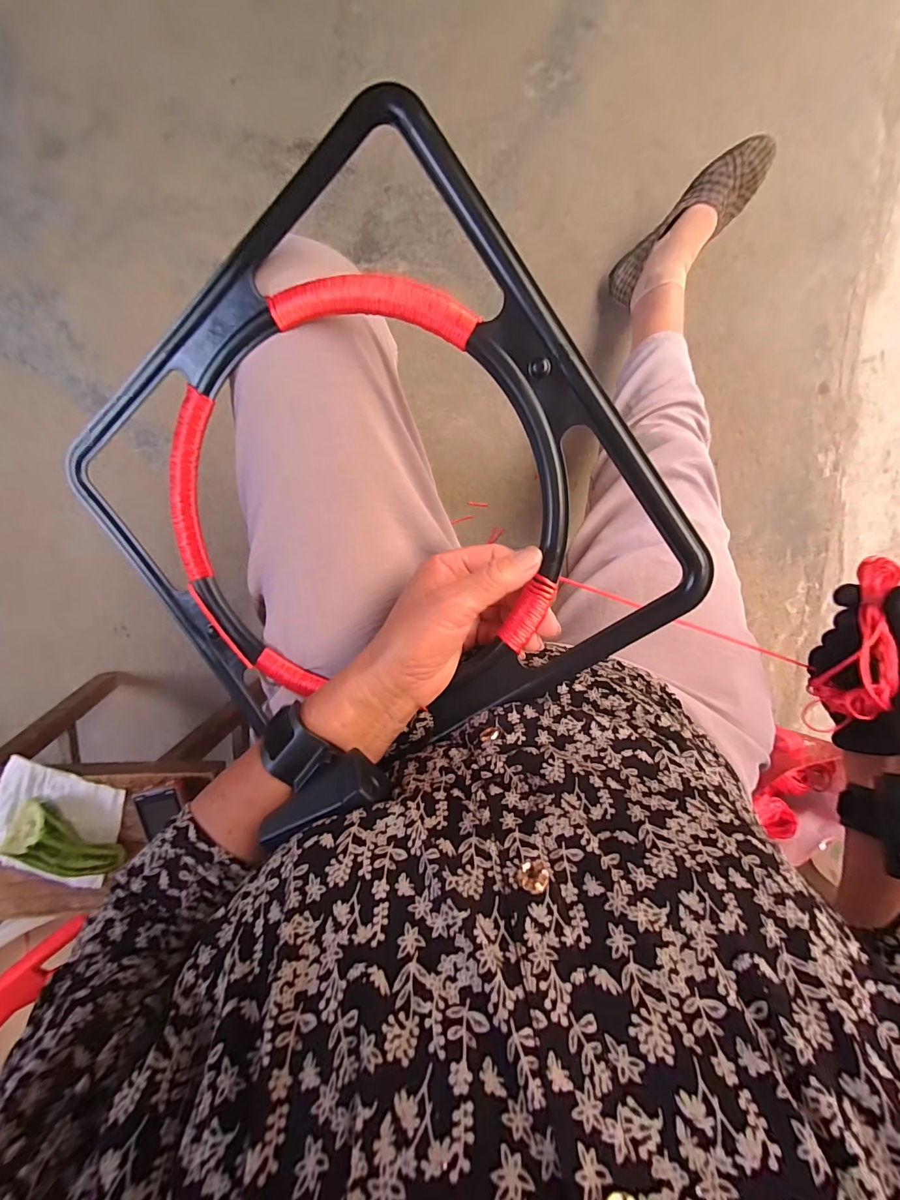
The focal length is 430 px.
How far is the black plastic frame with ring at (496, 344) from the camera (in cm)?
27.6
